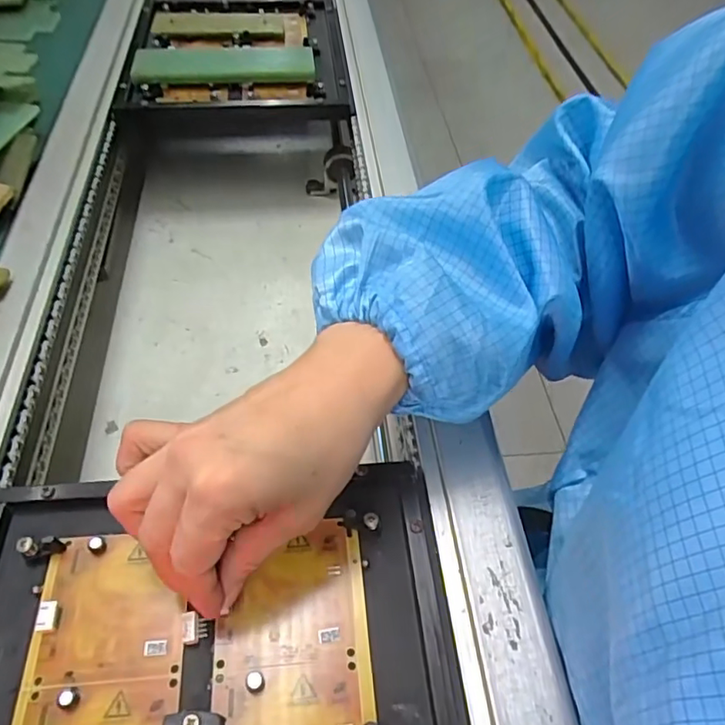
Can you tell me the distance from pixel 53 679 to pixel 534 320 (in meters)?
0.279

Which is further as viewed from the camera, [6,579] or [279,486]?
[6,579]

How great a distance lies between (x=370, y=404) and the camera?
250 millimetres

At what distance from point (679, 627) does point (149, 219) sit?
608 mm

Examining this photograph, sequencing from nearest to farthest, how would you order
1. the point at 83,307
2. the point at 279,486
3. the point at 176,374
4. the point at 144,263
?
the point at 279,486 → the point at 83,307 → the point at 176,374 → the point at 144,263

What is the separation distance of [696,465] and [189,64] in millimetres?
596

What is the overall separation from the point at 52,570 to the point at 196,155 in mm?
574

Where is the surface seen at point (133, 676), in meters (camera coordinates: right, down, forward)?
(-0.106, 0.145, 0.254)

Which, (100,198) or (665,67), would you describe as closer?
(665,67)

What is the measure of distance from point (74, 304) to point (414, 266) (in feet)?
0.959

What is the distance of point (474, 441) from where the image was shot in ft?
1.089

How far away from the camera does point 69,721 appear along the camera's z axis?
24.0 cm

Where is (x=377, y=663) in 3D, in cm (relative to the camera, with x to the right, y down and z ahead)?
(0.7, 14.4, 26.5)

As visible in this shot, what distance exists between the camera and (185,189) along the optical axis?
2.140 feet

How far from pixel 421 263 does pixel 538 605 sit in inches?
6.98

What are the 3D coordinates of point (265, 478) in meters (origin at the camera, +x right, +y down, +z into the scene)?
(-0.039, 0.046, 0.222)

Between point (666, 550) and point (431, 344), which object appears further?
point (431, 344)

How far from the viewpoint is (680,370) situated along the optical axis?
0.209 m

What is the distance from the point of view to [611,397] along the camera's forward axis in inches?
12.59

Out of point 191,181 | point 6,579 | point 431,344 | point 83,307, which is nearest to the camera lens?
point 431,344

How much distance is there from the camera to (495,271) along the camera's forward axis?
0.922 feet

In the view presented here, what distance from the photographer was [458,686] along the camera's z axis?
0.832 feet

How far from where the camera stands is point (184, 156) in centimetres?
70.9
